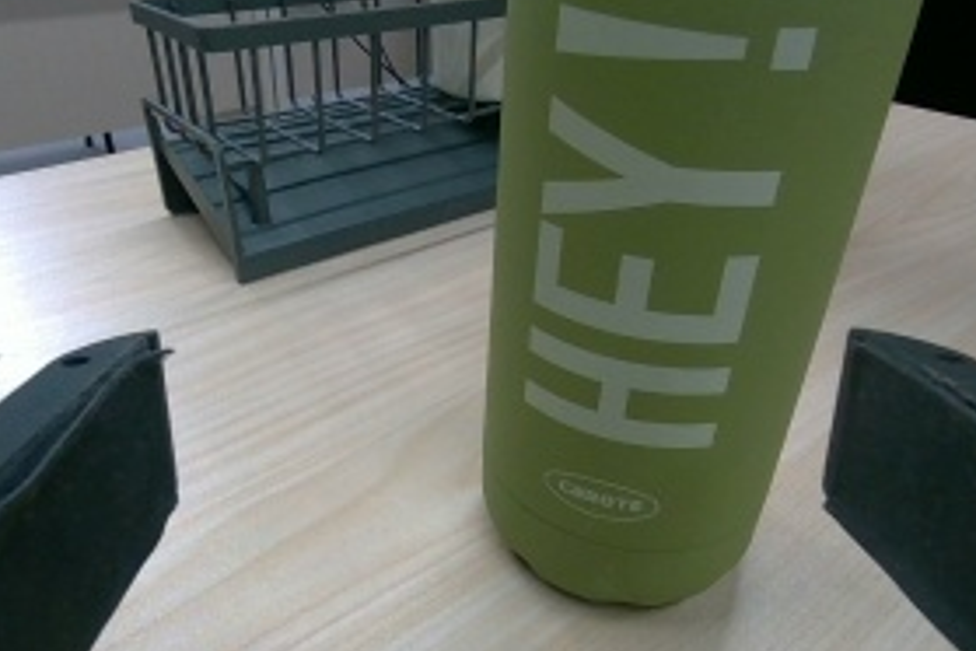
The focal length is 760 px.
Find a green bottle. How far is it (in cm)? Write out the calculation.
Position in the image: (676, 239)
Edges: (498, 230), (844, 250)
Size in the image = √((844 − 498)² + (250 − 230)²) = 347 px
Physical size ≈ 6.3 cm
Distance from the camera = focal length × physical size / size in the image = 760 × 6.3 / 347 = 13.8 cm
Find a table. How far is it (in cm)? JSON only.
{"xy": [278, 467], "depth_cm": 22.2}
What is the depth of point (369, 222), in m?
0.346
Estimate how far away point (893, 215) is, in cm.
39.1
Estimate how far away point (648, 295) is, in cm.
13.2
